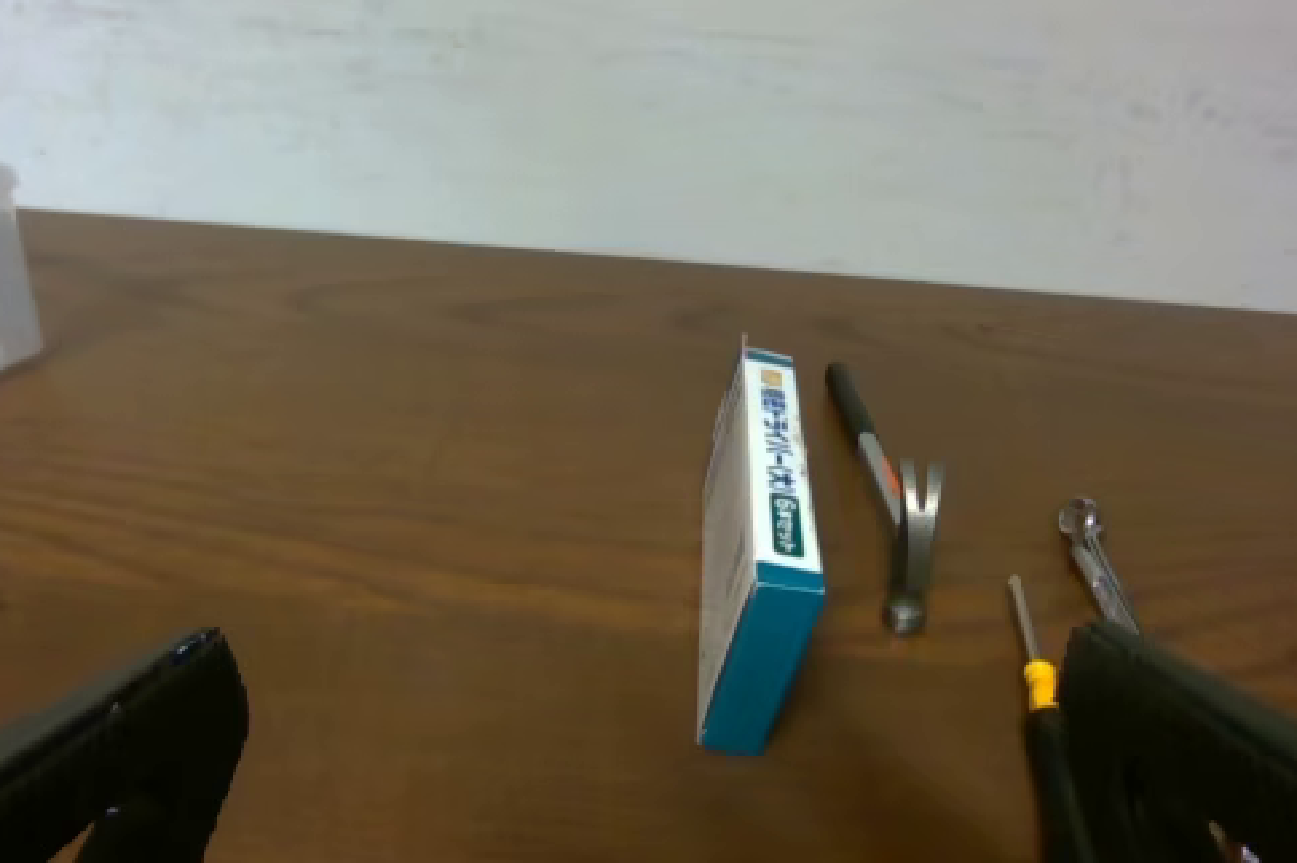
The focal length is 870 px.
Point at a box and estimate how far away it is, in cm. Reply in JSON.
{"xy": [762, 572], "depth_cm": 23.9}
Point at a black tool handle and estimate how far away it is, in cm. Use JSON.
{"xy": [840, 379], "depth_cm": 45.6}
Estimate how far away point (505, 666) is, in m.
0.302
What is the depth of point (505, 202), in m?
0.604
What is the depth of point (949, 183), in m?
0.575
